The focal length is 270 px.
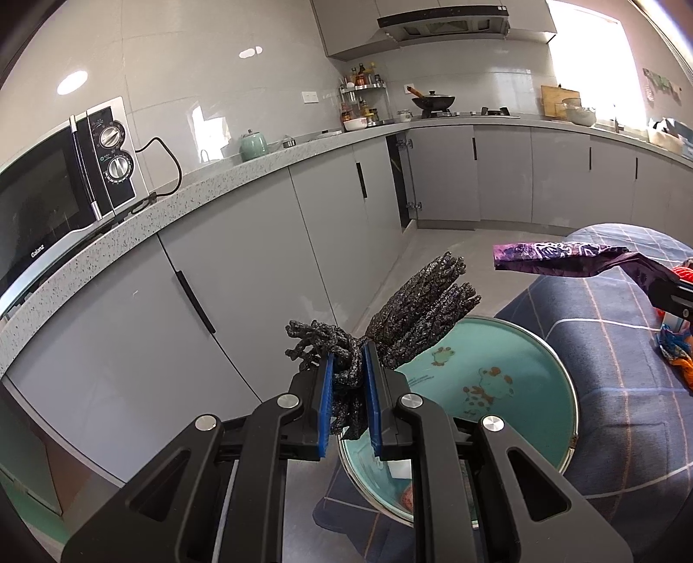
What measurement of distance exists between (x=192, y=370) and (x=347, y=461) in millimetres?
414

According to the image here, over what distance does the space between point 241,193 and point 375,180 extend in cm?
74.7

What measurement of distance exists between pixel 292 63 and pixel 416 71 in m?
1.03

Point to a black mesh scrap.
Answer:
(416, 321)

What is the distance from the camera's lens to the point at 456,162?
4.869 feet

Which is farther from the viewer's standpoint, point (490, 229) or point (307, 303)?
point (490, 229)

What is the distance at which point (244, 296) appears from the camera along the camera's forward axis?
1.861ft

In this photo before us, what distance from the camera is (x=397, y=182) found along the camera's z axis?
1.71 metres

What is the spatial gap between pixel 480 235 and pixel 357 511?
1729 millimetres

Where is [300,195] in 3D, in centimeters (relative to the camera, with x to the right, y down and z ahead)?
(-12.7, -24.6, 70.1)

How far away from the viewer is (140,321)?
0.35 meters

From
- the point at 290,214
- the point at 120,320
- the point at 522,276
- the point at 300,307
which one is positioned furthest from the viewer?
the point at 522,276

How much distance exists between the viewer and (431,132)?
1437 mm

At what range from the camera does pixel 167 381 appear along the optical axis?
0.40 metres

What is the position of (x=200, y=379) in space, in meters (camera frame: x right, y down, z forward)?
(-0.301, 0.194, 0.468)

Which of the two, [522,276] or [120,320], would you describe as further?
[522,276]

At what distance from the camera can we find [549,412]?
0.592 ft

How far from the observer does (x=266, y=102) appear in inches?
46.72
